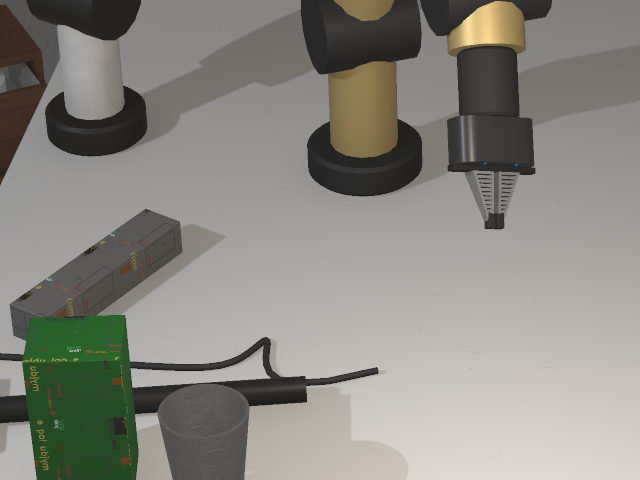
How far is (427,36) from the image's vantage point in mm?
2934

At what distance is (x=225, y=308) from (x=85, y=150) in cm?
34.5

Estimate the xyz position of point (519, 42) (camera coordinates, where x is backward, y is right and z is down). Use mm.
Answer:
(-2283, 184, -182)

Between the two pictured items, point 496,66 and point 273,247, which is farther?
point 273,247

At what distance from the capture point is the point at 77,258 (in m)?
2.481

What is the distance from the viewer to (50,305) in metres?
2.412

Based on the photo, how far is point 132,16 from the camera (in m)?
2.683

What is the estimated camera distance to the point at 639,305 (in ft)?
8.016

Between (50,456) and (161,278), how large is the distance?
1.221 feet

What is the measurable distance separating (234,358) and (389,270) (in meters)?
0.218

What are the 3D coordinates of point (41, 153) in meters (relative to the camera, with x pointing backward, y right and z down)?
(-2.737, -0.308, -0.096)

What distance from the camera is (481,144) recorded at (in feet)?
7.424

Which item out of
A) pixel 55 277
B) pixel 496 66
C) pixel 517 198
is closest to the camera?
pixel 496 66

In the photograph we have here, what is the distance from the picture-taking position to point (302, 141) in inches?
107.78

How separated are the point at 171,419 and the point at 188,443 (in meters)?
0.059

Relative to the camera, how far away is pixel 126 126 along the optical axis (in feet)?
8.920

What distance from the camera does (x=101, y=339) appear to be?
7.072 ft

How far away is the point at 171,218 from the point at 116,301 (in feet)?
0.370

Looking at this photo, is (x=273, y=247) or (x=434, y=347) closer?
(x=434, y=347)

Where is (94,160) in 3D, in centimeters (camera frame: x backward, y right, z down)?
(-272.0, -24.8, -8.7)

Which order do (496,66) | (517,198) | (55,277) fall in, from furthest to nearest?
(517,198) → (55,277) → (496,66)

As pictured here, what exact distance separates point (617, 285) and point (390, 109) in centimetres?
32.4
